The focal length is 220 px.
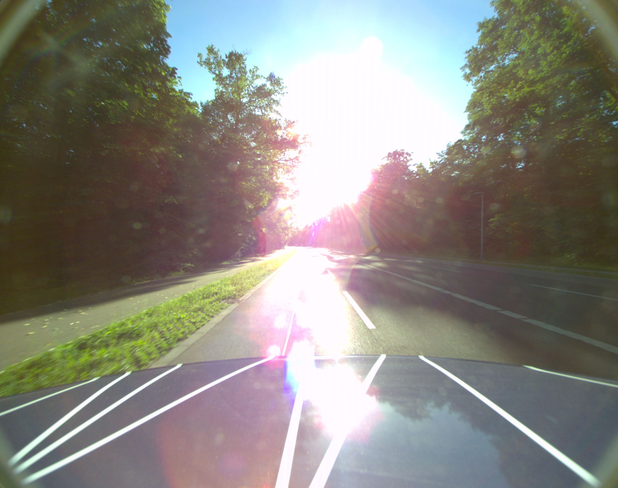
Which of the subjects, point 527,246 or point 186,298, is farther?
point 527,246

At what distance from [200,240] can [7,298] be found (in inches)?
452

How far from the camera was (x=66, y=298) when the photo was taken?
21.6 ft

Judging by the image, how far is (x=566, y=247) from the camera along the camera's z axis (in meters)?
12.7

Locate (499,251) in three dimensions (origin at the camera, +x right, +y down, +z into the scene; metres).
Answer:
(16.79, 0.45, 19.22)

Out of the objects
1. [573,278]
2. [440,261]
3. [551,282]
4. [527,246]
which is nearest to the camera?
[551,282]

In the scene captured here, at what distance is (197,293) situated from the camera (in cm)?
742

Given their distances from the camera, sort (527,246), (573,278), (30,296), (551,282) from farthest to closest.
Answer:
(527,246) → (573,278) → (551,282) → (30,296)

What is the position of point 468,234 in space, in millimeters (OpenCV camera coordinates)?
(21396, -1591, 29384)

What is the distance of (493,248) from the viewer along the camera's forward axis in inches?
792

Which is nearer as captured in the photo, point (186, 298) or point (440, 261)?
point (186, 298)

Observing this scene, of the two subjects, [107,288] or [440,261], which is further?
[440,261]

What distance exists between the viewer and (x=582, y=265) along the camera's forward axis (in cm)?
1216

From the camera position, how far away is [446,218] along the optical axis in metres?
32.0

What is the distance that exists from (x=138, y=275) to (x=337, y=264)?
12210 mm

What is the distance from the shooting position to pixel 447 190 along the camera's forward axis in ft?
103

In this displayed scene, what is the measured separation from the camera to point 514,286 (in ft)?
24.1

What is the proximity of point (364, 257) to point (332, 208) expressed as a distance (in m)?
53.0

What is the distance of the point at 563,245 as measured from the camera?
1377 centimetres

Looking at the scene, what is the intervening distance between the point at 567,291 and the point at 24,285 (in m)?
16.6

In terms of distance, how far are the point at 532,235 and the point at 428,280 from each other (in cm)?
1407

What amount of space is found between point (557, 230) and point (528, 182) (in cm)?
367

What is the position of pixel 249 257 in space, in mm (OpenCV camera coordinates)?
(-7537, 1324, 26860)
